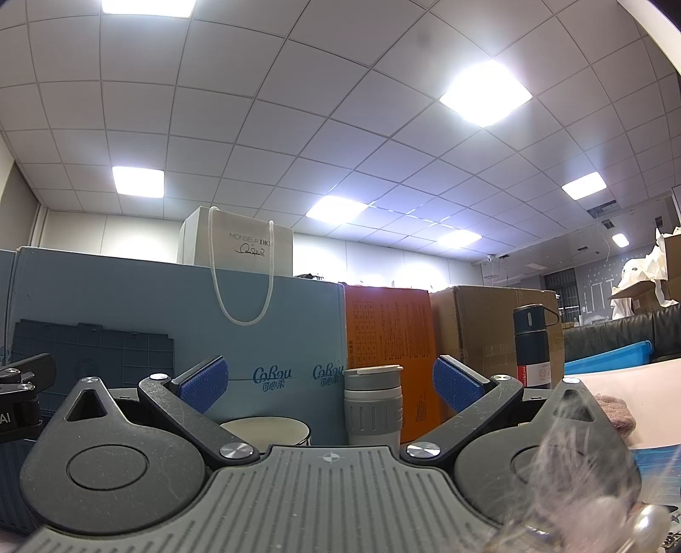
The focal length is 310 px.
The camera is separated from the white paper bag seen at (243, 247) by 426 millimetres.
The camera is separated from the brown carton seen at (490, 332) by 550 millimetres.
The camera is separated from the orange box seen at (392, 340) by 533 millimetres.
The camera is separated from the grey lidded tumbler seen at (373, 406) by 378 millimetres.
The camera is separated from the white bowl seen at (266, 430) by 327 millimetres.
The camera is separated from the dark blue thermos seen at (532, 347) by 453 millimetres.
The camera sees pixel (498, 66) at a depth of 1560 millimetres.
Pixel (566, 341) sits 1195 millimetres from the camera.
